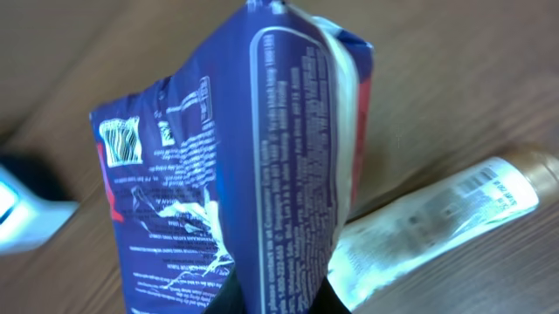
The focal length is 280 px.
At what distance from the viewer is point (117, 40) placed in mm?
364

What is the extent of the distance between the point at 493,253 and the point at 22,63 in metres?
0.620

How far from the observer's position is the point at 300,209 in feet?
0.205

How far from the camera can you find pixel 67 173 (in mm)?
390

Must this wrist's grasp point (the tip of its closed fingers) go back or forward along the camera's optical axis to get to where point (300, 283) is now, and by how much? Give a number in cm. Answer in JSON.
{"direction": "back", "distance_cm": 3.2}

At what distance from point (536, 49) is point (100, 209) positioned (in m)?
0.507

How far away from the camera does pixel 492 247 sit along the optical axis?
25.4 cm

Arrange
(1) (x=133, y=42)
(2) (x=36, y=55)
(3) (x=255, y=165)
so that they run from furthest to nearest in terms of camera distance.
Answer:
(2) (x=36, y=55) → (1) (x=133, y=42) → (3) (x=255, y=165)

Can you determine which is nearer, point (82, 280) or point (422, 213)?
point (422, 213)

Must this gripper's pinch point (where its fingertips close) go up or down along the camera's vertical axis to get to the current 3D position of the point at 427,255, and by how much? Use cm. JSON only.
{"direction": "down", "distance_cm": 5.2}

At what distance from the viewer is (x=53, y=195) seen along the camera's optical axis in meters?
0.376

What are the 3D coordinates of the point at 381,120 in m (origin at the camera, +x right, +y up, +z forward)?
(0.103, 0.035, 0.279)

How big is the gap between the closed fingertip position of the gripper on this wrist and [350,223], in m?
0.211

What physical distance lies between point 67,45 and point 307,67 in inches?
17.81

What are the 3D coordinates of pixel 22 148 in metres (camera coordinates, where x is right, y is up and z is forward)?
(-0.374, 0.010, 0.412)

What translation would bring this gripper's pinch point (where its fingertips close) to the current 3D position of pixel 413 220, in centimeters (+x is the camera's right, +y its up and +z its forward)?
(12.0, -2.2, 15.2)

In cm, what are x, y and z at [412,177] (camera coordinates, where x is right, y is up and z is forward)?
(13.0, -2.1, 27.1)

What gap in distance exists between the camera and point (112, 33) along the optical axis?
0.367 m

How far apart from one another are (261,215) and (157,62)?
1.135ft

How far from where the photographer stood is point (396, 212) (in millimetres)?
260

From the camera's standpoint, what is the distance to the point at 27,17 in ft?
1.295

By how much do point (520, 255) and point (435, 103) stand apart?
154 millimetres

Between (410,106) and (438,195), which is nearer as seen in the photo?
(438,195)

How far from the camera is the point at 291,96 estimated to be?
0.062 meters

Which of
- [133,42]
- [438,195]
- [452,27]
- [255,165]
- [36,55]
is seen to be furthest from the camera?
[36,55]

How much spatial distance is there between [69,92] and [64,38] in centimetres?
7.2

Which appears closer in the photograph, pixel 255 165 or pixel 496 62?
pixel 255 165
